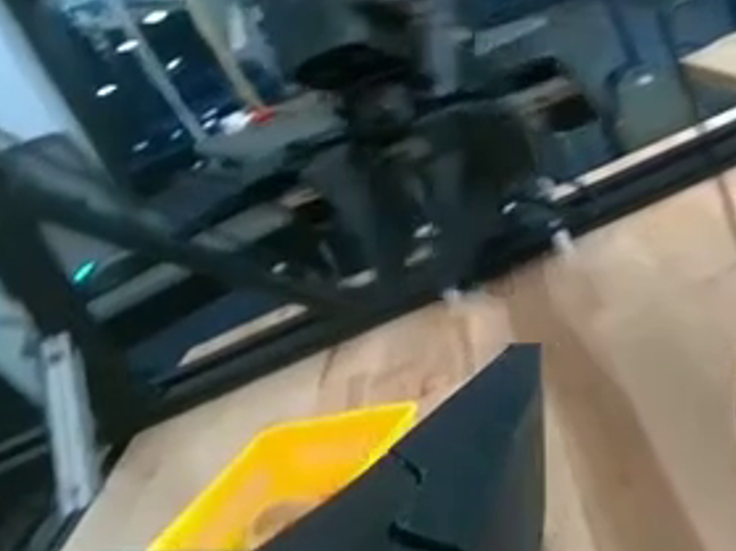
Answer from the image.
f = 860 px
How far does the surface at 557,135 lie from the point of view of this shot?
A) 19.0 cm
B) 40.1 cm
B)
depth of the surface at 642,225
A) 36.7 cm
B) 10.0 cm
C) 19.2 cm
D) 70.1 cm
D)
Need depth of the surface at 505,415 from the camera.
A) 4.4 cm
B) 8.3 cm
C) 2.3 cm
B)
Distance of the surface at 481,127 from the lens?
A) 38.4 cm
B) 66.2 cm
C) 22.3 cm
A)
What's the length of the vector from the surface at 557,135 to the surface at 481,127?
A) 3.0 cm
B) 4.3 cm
B)
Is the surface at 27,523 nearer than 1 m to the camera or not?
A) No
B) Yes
B)
